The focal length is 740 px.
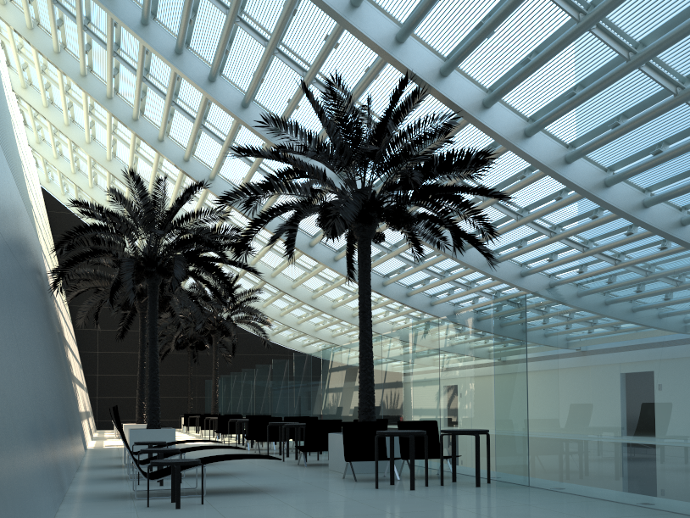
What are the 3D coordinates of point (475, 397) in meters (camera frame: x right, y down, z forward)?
(2.04, 2.15, 11.34)

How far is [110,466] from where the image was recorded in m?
13.9

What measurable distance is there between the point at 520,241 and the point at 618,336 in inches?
438

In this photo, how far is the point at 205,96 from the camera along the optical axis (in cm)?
1896

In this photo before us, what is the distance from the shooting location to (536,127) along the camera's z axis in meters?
13.7

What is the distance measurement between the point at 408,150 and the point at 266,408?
15.5 meters

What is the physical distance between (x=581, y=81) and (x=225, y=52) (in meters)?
8.24

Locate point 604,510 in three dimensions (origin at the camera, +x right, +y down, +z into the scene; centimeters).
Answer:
(271, 260, 731)

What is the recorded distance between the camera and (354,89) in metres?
15.7

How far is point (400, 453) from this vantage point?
11.4m

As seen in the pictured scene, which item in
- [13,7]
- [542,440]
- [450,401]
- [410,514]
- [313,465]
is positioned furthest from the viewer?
[13,7]

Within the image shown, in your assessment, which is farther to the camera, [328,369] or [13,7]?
[13,7]

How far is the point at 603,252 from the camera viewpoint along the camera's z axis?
18.3 metres

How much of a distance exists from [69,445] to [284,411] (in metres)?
10.8

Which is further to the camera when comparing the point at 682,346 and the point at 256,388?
the point at 256,388

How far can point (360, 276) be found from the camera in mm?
13157

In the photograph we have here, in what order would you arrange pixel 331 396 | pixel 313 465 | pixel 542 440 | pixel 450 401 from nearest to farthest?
pixel 542 440
pixel 450 401
pixel 313 465
pixel 331 396

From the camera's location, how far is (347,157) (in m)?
12.4

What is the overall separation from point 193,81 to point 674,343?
14211 mm

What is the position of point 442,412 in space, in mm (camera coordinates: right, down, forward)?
(1679, 2617, 12397)

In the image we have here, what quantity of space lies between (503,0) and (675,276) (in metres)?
6.21

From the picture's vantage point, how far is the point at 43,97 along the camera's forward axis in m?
28.6

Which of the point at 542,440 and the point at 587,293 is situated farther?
the point at 542,440
